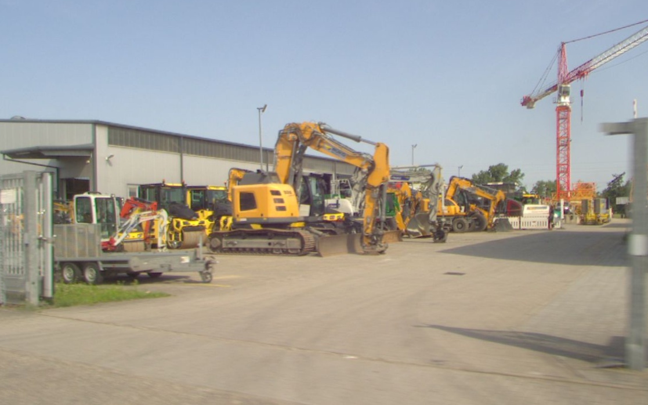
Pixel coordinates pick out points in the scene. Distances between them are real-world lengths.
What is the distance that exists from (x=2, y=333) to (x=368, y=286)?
680 centimetres

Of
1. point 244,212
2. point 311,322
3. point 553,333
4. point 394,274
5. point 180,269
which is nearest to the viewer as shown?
point 553,333

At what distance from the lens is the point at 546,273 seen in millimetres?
14082

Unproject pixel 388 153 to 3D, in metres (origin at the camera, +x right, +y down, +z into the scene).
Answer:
(2.21, -1.61, 19.69)

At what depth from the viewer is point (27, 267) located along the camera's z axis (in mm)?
9373

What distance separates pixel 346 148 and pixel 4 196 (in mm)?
12852

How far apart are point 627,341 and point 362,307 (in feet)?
12.9

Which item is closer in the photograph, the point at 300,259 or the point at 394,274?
the point at 394,274

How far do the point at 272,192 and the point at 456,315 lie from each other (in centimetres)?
1320

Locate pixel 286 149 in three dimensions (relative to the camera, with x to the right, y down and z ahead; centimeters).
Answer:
(-142, -194, 2181)

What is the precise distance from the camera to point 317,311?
8.77 meters

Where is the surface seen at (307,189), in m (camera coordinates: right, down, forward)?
(-0.63, -0.49, 21.97)

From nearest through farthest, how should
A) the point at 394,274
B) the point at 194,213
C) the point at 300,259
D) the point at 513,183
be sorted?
the point at 394,274
the point at 300,259
the point at 194,213
the point at 513,183

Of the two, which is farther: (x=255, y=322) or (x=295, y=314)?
(x=295, y=314)

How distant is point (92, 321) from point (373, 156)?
1346cm

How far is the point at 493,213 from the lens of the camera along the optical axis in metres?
40.0

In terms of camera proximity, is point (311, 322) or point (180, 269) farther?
point (180, 269)

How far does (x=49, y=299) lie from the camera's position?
9819mm

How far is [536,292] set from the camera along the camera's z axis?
10773mm

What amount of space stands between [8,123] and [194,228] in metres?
28.2

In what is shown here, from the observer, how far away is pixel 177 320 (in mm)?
7911

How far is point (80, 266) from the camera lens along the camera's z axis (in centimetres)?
1256

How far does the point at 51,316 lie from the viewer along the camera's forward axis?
26.9 feet
